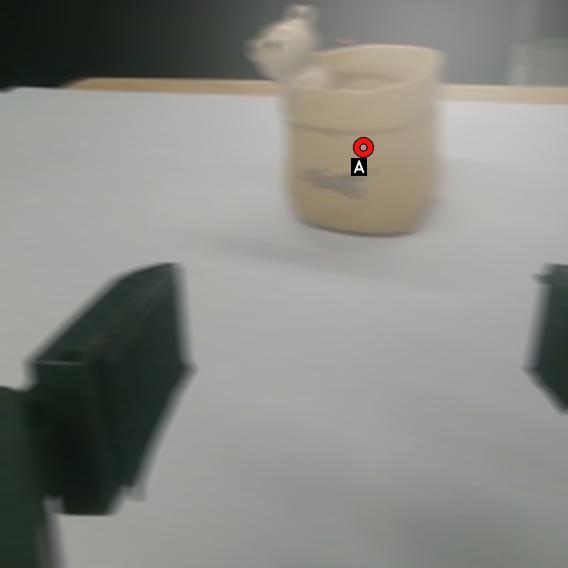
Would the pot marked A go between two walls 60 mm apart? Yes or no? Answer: No
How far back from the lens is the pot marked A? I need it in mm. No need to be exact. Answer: About 235 mm
